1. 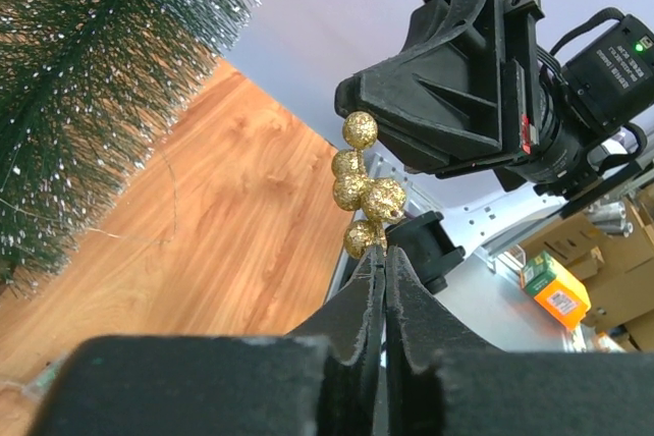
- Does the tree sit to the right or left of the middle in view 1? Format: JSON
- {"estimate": "left"}
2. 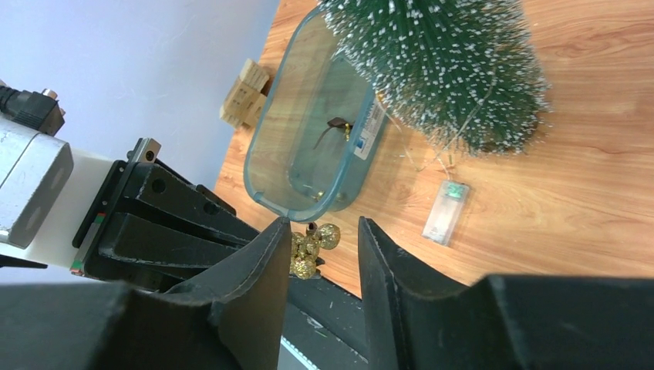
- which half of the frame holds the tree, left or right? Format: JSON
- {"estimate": "right"}
